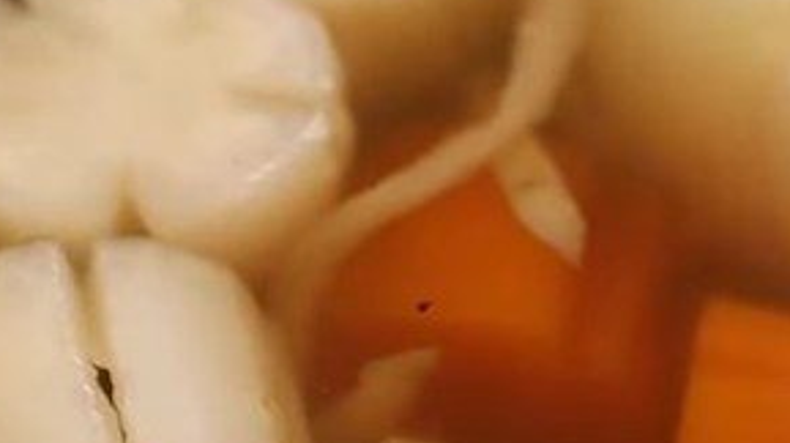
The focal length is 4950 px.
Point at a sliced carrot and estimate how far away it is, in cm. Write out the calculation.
Location: (526, 337)
Opposite edges: (362, 247), (668, 417)
Span in the image = √((668 - 362)² + (417 - 247)²) = 350 px
True span ≈ 2.4 cm
Distance from the camera = focal length · true span / span in the image = 4950 · 2.4 / 350 = 33.9 cm
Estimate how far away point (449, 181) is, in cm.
35.4
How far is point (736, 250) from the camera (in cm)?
35.3
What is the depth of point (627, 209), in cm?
35.6
